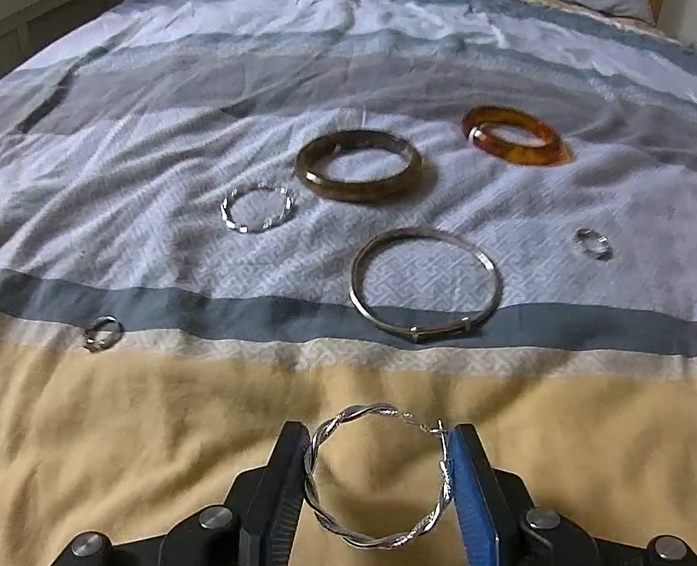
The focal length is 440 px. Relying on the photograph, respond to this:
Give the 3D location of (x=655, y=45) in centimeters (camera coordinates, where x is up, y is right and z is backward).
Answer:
(63.7, 76.1, -79.5)

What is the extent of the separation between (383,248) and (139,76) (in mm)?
371

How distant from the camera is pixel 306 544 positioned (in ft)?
0.381

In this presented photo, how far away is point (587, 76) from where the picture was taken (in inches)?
17.97

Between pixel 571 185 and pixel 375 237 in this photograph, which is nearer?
pixel 375 237

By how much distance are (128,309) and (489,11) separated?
84.0cm

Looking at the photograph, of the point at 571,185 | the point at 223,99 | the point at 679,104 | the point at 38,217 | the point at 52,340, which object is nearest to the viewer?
the point at 52,340

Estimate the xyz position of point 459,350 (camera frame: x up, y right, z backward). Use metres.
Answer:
(-0.027, 0.045, -0.172)

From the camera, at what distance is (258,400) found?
0.155m

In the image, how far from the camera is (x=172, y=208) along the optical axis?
230mm

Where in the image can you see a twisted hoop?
(378, 484)

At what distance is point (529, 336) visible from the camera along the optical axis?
0.579 ft

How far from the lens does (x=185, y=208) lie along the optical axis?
23.1 cm

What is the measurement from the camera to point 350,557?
112 mm

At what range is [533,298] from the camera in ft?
0.628

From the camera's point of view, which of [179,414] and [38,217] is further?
[38,217]

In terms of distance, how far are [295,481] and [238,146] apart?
0.240 metres

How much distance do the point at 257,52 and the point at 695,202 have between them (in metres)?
0.453
